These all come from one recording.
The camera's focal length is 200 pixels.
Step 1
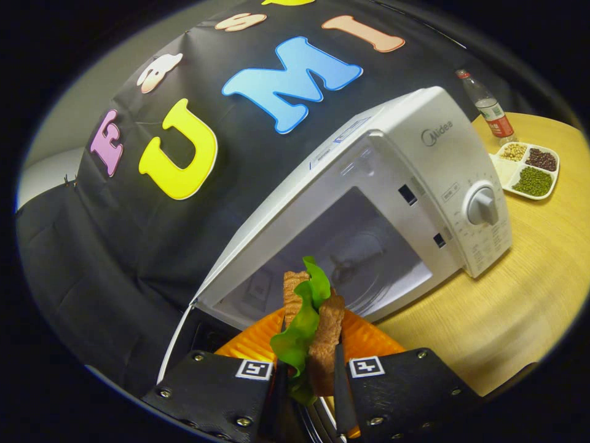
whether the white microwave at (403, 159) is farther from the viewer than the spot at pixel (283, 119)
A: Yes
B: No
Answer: B
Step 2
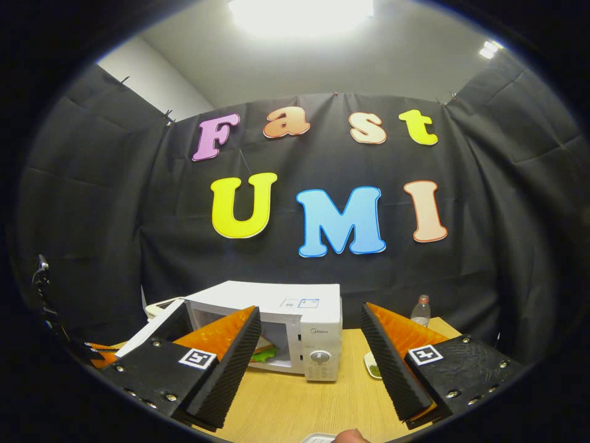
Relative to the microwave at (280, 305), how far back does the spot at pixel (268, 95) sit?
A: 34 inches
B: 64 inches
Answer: B
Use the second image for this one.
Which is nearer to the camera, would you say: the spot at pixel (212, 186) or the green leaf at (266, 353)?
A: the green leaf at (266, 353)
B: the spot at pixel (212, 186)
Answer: A
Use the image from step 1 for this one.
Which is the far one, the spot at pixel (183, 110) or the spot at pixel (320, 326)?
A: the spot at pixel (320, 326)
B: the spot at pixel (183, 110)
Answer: B
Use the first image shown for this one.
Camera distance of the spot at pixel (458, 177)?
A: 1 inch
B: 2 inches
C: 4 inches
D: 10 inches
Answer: C
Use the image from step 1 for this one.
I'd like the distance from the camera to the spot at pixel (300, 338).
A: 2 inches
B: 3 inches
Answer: B
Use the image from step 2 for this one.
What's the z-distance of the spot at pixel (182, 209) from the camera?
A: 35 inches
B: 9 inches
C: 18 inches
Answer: A
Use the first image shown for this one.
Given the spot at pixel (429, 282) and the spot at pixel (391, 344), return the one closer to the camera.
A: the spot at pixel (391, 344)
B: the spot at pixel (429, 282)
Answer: A
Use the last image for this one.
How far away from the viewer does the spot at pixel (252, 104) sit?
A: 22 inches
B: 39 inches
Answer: B
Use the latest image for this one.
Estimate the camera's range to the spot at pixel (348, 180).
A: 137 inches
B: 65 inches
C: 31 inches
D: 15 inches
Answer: C
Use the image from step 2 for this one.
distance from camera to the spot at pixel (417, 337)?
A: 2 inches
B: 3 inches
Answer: B
